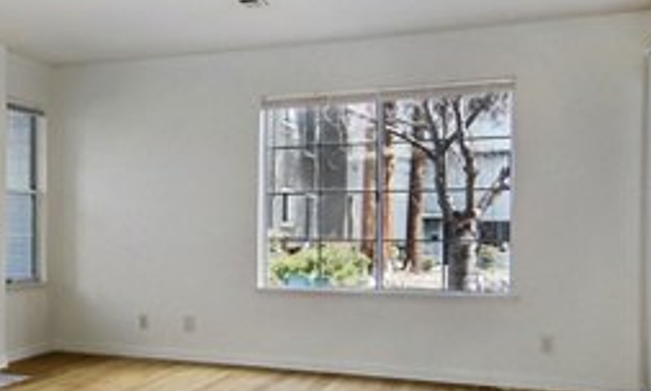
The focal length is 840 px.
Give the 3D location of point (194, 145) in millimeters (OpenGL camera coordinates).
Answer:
(-1061, 403, -6652)

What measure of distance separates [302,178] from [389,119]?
0.79 meters

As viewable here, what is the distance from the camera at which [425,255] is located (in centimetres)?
620

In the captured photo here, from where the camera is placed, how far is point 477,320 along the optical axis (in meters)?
6.03

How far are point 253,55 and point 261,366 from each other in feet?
7.93

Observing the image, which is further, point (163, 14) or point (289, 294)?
point (289, 294)

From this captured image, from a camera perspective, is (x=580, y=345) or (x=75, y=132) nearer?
(x=580, y=345)

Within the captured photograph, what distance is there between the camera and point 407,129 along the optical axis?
628cm

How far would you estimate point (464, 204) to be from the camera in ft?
20.1

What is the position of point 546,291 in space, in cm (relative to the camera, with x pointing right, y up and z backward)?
(144, -65, -593)

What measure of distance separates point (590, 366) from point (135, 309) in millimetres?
3410

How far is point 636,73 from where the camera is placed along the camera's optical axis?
5.84 metres

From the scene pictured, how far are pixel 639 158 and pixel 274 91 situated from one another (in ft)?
8.34

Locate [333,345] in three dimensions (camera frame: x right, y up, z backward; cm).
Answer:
(4, -112, -629)

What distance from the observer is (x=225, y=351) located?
21.4 feet

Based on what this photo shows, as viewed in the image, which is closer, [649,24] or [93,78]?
[649,24]

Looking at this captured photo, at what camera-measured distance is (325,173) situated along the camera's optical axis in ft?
21.2

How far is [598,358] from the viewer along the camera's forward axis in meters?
5.84

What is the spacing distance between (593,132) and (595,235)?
676 mm

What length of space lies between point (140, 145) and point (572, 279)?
3.40 m

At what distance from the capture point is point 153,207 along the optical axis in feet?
22.1
